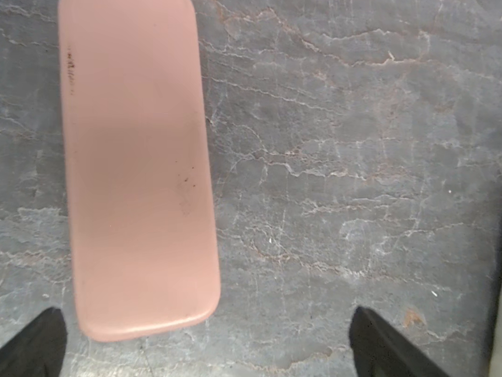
Q: how far are the fingertips from the pink case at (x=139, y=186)?
Answer:
72 millimeters
